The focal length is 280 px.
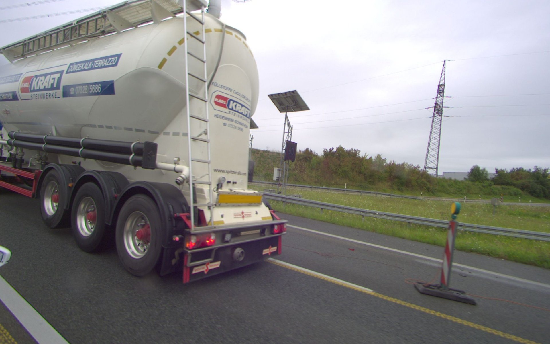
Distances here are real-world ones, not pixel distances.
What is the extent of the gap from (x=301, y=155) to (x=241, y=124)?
45577 mm

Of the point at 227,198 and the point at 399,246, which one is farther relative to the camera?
the point at 399,246

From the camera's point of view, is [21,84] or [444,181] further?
[444,181]

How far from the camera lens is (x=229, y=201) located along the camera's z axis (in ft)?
12.0

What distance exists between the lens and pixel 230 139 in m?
3.49

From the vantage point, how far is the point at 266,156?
4.70 m

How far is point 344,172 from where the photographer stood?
154ft

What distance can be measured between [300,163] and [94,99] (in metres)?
43.7

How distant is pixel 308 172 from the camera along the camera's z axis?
150 ft

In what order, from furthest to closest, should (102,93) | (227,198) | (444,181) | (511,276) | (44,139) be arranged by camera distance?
1. (444,181)
2. (511,276)
3. (44,139)
4. (102,93)
5. (227,198)

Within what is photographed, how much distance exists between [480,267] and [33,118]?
10.7m

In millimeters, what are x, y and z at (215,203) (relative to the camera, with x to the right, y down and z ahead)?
(-660, 247, 3072)

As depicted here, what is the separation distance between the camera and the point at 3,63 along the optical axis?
7297 millimetres

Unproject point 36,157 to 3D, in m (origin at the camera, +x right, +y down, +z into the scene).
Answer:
(-5.76, -0.50, 6.79)

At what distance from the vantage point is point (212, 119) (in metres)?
3.28

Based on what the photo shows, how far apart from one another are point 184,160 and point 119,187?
0.96m

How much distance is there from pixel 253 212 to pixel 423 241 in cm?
847

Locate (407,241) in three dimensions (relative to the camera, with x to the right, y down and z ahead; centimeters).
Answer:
(445, 202, 961)

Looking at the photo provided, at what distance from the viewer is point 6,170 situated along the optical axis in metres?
6.18

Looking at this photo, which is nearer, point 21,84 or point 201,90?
point 201,90

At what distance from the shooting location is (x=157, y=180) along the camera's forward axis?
442 cm

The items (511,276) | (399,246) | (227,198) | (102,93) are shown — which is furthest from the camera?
(399,246)

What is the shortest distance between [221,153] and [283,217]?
1.50 meters
